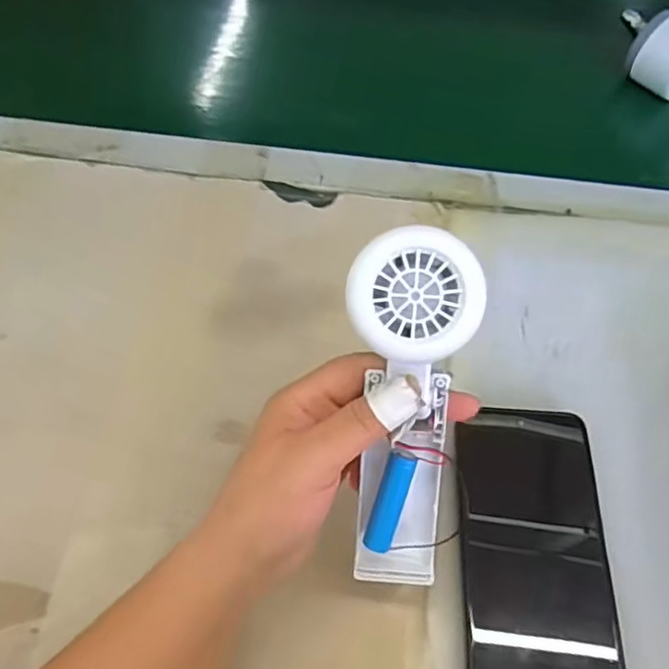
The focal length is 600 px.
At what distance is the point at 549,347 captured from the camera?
15.76 inches

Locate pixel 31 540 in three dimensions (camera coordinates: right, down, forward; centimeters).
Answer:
(-17.3, 11.8, 34.4)

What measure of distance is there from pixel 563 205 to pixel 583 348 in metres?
0.13

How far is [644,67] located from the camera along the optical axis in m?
0.52

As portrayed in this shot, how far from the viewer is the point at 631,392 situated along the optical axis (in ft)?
1.25

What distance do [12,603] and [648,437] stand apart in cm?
37.7

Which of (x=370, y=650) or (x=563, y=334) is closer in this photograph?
(x=370, y=650)

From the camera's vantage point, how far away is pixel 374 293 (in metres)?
0.25

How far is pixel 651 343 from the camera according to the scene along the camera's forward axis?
398 millimetres

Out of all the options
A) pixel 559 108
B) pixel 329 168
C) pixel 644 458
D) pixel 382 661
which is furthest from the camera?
pixel 559 108

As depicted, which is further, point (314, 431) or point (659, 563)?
point (659, 563)

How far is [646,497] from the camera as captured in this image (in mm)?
342

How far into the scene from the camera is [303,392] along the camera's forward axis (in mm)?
275

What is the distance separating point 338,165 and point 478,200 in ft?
0.38

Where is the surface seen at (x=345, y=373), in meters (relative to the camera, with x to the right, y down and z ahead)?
(0.005, 0.018, 0.280)

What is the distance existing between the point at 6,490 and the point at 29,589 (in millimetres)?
60

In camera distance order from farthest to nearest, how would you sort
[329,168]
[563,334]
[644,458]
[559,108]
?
[559,108] → [329,168] → [563,334] → [644,458]

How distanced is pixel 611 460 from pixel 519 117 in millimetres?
419

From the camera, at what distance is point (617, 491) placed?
0.34m

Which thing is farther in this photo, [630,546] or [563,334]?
[563,334]

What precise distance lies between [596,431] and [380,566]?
162 mm

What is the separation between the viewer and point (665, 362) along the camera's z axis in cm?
39.0

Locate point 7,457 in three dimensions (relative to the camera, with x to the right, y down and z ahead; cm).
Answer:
(-19.9, 7.5, 36.5)
